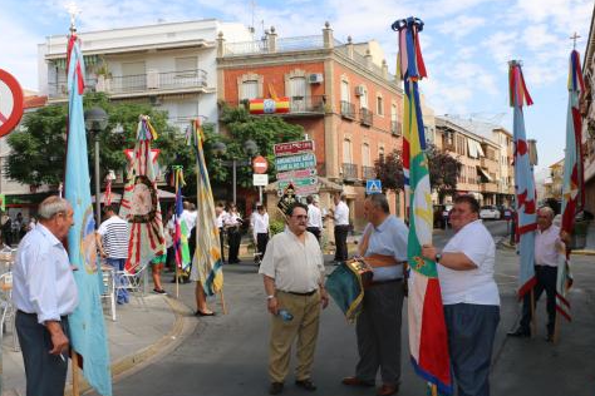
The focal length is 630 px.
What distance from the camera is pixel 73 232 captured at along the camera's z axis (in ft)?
16.8

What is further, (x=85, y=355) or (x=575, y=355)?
(x=575, y=355)

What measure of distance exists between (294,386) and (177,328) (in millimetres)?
3430

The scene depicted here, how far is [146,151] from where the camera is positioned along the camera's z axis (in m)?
11.9

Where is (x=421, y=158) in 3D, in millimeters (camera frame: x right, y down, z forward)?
(1031, -330, 5225)

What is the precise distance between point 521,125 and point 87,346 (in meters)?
6.49

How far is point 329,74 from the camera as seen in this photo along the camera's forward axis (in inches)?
1460

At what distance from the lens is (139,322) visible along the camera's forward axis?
9.28 meters

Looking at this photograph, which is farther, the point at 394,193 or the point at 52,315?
the point at 394,193

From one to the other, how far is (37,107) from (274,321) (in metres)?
39.2

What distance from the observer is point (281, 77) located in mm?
37846

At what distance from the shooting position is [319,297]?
19.5 feet

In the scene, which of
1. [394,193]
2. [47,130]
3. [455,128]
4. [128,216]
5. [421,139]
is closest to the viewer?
[421,139]

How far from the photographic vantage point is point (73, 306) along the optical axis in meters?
4.49

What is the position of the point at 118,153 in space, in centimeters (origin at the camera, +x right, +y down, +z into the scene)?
(-966, -241, 3447)

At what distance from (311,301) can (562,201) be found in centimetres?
422

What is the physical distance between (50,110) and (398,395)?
33634 mm

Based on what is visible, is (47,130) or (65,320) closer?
(65,320)

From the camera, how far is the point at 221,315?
10.1 metres

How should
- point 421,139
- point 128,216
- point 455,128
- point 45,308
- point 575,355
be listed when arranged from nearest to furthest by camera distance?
point 45,308 → point 421,139 → point 575,355 → point 128,216 → point 455,128

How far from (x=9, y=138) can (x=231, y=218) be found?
21.5 m

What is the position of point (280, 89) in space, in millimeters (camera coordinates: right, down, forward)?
(-1002, -6472, 37716)

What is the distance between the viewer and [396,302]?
18.6ft
